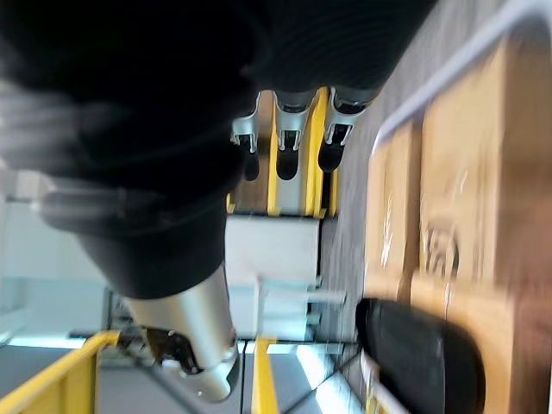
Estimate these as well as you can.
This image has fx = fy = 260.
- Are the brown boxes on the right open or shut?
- The brown boxes on the right look shut.
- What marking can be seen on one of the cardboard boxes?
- One of the boxes has a dark printed marking on its side.
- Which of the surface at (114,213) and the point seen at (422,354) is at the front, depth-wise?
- The surface at (114,213)
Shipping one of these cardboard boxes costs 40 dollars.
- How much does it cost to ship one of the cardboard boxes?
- It costs 40 dollars to ship one box.
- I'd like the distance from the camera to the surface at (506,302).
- 27.0 centimeters
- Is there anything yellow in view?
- Yes, there is.
